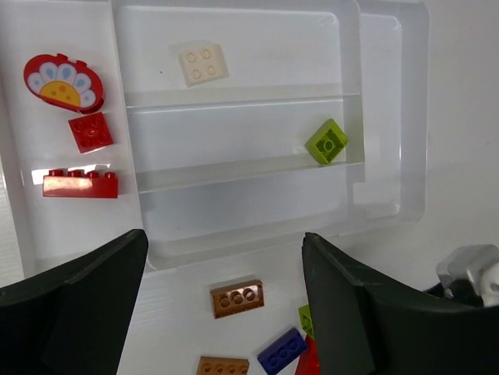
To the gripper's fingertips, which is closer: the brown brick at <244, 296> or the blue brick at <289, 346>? The brown brick.
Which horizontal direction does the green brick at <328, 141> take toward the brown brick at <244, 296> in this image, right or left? Left.
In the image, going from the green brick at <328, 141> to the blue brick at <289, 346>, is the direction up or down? Down.
